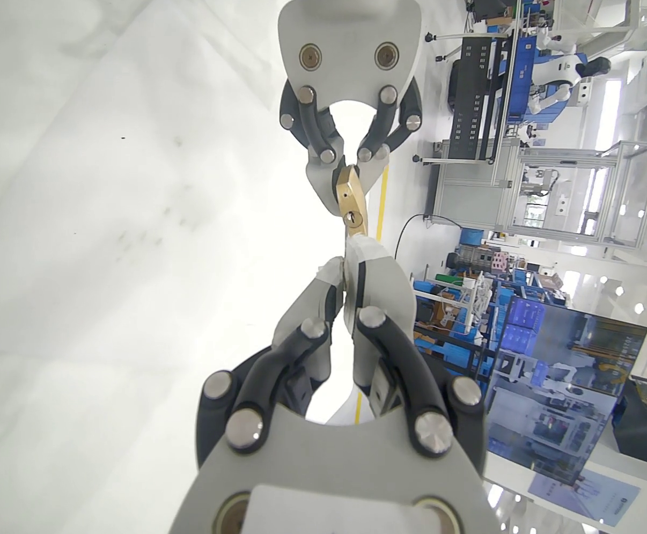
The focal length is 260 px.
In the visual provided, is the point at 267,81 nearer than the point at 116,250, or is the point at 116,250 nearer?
the point at 116,250

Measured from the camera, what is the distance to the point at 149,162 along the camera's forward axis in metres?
0.21

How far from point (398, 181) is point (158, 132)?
2.43 metres

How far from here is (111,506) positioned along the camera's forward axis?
0.26 meters

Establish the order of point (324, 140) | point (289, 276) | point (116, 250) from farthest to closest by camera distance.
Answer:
1. point (289, 276)
2. point (116, 250)
3. point (324, 140)

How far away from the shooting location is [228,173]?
10.82 inches

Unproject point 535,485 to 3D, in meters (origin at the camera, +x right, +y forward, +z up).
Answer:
(2.116, 2.337, -2.204)

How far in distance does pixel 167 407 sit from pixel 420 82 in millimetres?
2978

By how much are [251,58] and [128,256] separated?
0.24 metres

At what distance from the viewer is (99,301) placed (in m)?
0.21

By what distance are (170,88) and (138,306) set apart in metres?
0.20

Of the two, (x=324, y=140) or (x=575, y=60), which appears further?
(x=575, y=60)

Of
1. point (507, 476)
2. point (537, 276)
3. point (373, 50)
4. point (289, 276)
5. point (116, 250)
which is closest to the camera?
point (373, 50)

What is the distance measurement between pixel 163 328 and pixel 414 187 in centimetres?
288.9

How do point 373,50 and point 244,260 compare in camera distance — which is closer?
point 373,50

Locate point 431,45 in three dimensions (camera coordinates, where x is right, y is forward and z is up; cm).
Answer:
(107.1, 229.1, 218.9)

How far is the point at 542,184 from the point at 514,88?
1.01 metres

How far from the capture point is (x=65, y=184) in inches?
6.88

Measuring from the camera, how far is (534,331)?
5.670ft

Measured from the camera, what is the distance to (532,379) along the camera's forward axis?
1784mm

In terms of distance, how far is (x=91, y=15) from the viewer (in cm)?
15.4

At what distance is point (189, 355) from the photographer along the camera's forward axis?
29.5cm

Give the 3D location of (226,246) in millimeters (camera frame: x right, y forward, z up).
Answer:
(-111, 296, 24)
